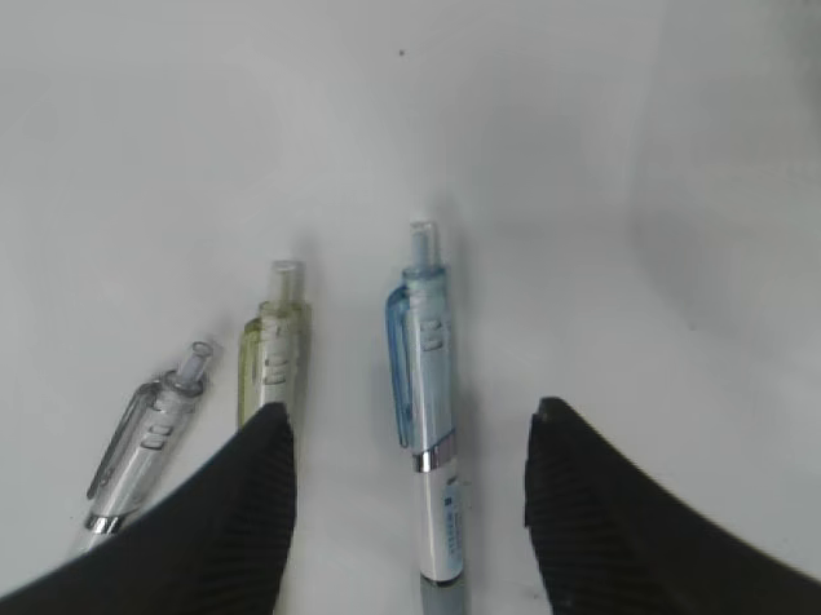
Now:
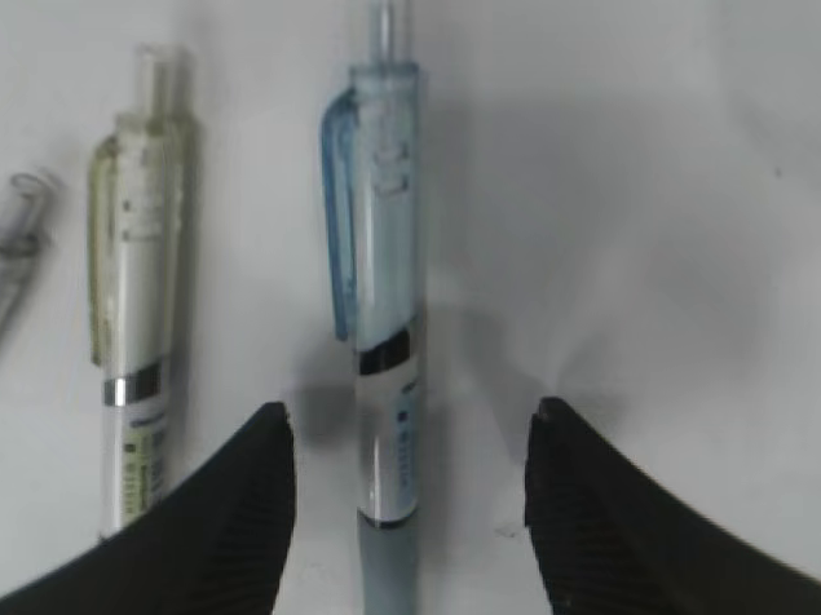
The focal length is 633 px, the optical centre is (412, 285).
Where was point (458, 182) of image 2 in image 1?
[477, 337]
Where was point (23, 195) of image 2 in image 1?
[199, 355]
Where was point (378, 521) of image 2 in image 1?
[434, 580]
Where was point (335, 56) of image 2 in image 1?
[394, 264]
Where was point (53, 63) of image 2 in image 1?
[221, 276]
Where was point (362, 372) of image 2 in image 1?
[419, 470]
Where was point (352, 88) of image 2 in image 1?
[404, 285]
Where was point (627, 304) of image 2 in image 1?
[602, 416]
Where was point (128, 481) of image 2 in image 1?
hidden
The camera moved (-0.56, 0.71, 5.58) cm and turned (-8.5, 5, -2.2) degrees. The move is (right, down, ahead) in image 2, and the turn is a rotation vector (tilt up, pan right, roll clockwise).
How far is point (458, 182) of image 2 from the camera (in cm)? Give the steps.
Match in image 1: (477, 337)
Lens distortion: small
Without the rotation = (477, 337) rotated by (8.5, -5, 2.2) degrees = (421, 244)
Disparity in y = 244 − 182 = 62 px
Pixels from centre = 244 − 285 = -41 px
Depth = (focal length × move down − pixels from centre × move ahead) / disparity = (633 × 0.71 − (-41) × 5.58) / 62 = (449.43 − (-228.78)) / 62 = 678.21 / 62 = 10.9 cm
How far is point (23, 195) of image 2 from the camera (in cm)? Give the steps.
Match in image 1: (199, 355)
Lens distortion: small
Without the rotation = (199, 355) rotated by (8.5, -5, 2.2) degrees = (136, 252)
Disparity in x = 136 − 23 = 113 px
Pixels from centre = 136 − 412 = -276 px
Depth = (focal length × move right − pixels from centre × move ahead) / disparity = (633 × (-0.56) − (-276) × 5.58) / 113 = (-354.48 − (-1540.08)) / 113 = 1185.6 / 113 = 10.5 cm
